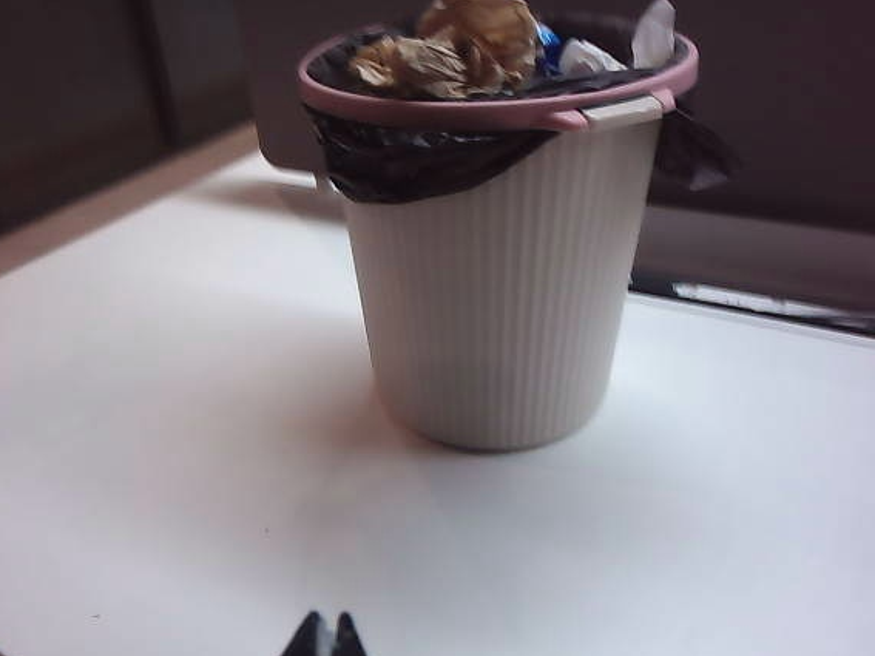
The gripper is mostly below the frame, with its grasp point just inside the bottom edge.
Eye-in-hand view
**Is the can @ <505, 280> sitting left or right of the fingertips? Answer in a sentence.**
The lateral correction needed for the can @ <505, 280> is to the right.

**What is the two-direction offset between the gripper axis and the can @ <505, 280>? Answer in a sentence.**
The in-plane displacement from the gripper axis to the can @ <505, 280> amounts to 7.2 centimeters right and 10.1 centimeters down.

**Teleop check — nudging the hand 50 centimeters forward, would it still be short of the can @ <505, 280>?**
no

